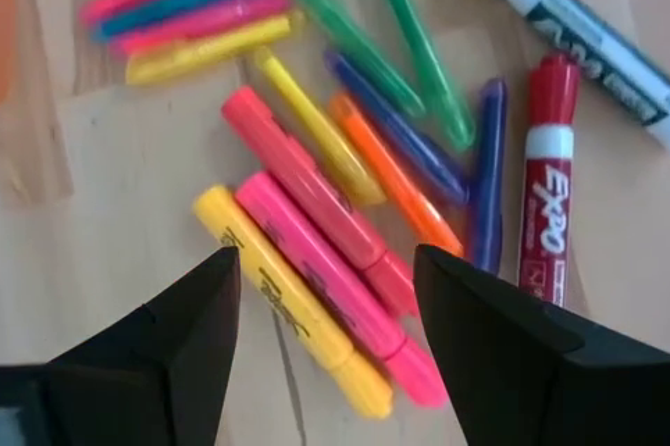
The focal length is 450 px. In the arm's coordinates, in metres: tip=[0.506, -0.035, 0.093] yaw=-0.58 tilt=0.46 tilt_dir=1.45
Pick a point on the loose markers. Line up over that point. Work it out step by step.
Loose markers: at (324, 224)
Where the gripper would land: (359, 247)
Error right in the picture ≈ -0.015 m
Error up in the picture ≈ 0.010 m
Picture right, in the arm's axes = (cos(yaw), sin(yaw)) = (cos(-0.58), sin(-0.58)) = (0.836, -0.548)
Picture up, in the arm's axes = (-sin(yaw), cos(yaw)) = (0.548, 0.836)
Move = error right × picture right + error up × picture up = -0.015 × (0.836, -0.548) + 0.010 × (0.548, 0.836) = (-0.007, 0.017) m
Goal = tip + move = (0.506, -0.035) + (-0.007, 0.017) = (0.499, -0.018) m
Length of the move = √((-0.007)² + 0.017²) = 0.018 m
Lined up before the move (within 0.02 m)? 0.018 < 0.02, so yes
